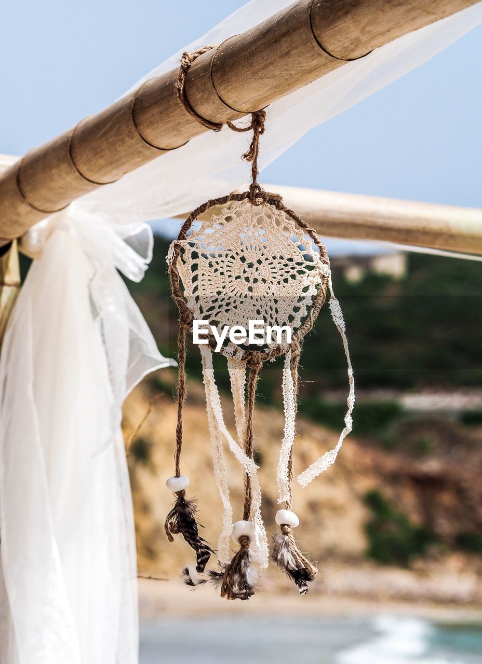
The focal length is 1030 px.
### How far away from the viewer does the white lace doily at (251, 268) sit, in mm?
Depth: 1137 millimeters.

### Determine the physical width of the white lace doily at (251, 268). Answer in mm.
Best guess: 161 millimeters.

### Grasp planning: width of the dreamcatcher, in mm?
My estimate is 177 millimeters.

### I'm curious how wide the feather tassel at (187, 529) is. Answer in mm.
Close to 36 millimeters.

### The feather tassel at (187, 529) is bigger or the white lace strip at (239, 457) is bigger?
Larger one: the white lace strip.

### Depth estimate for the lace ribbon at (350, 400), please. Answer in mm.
Somewhere near 1069 millimeters.

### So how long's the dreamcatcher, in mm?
About 584 millimeters, I think.

